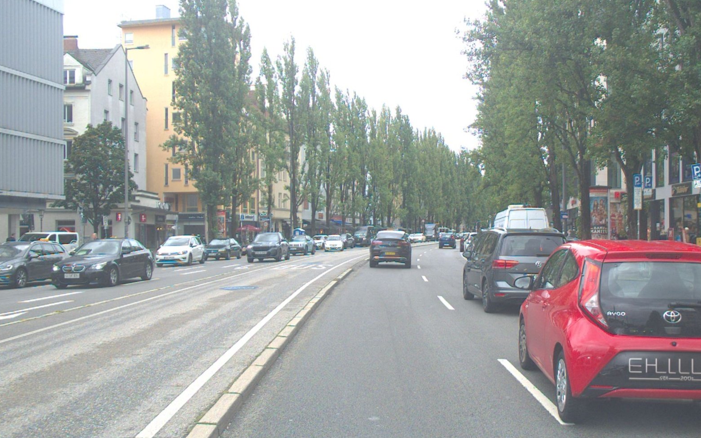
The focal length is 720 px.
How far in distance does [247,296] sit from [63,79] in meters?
45.7

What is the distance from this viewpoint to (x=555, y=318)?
6.46 meters

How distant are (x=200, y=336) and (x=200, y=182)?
5935cm

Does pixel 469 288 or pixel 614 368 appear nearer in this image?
pixel 614 368

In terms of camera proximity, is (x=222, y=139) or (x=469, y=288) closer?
(x=469, y=288)

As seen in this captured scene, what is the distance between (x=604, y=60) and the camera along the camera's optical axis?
20503mm

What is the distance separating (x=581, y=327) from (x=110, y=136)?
63.7 meters

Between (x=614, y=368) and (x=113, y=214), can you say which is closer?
(x=614, y=368)

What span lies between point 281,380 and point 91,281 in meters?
17.0

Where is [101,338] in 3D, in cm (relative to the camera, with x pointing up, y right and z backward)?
(-152, -330, -978)

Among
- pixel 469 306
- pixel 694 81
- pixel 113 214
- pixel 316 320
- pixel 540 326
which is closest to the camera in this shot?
pixel 540 326

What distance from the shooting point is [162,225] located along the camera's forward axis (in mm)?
77832

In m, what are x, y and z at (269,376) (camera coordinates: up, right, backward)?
(-1.56, -0.84, -7.54)

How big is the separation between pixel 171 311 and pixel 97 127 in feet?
201

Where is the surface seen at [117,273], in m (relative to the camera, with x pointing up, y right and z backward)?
(-1.64, -7.30, -23.09)

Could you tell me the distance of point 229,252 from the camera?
47835 millimetres

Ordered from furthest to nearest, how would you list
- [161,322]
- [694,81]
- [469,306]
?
1. [694,81]
2. [469,306]
3. [161,322]

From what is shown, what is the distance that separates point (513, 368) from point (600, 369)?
2752 millimetres

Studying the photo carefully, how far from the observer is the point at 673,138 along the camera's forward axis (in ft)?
73.6

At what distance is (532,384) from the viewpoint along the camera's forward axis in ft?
23.9

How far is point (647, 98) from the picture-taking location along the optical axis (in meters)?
23.1

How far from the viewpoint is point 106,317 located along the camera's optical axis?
485 inches

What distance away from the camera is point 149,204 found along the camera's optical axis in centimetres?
7426
